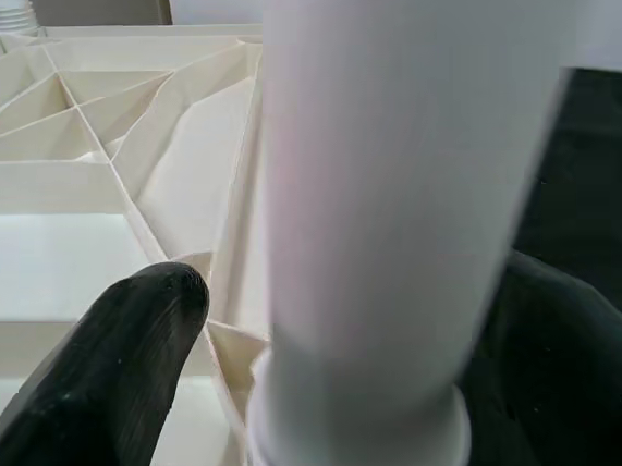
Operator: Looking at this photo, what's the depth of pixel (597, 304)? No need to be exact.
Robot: 3 in.
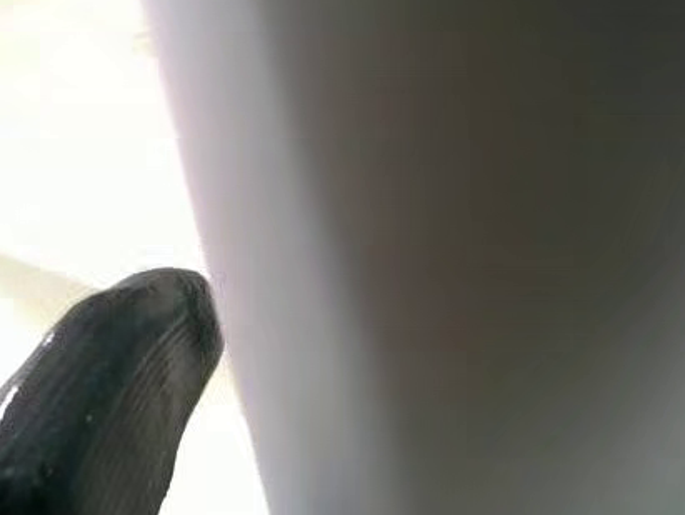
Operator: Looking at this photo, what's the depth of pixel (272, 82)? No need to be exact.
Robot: 2 in.
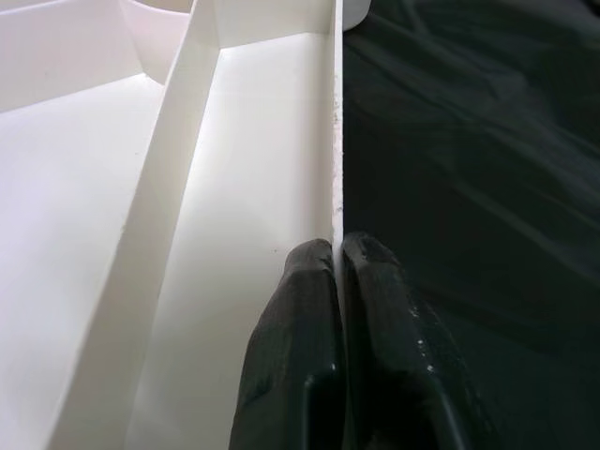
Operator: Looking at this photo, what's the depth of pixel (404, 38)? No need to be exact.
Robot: 11 in.
